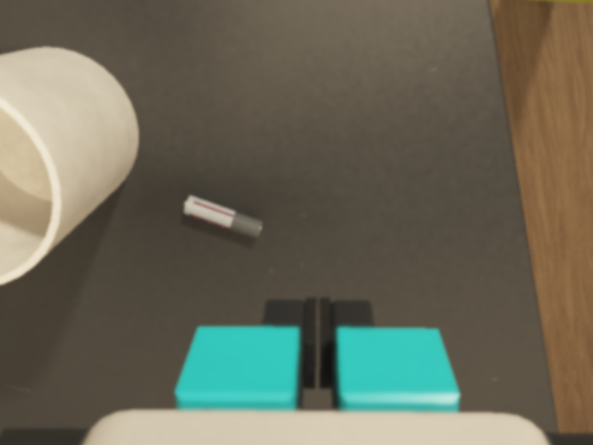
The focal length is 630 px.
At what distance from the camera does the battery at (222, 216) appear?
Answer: It's about 35.7 cm away.
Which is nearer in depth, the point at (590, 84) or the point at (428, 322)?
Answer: The point at (428, 322), it seems.
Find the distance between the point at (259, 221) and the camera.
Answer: The camera is 36.1 cm from the point at (259, 221).
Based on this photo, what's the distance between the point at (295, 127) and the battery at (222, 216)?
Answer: 6.5 cm or so.
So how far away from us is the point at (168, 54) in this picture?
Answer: The point at (168, 54) sits about 33.6 cm away.
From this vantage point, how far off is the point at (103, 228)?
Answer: That's 37.4 cm.
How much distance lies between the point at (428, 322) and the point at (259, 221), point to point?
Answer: About 12.2 cm, straight-line.
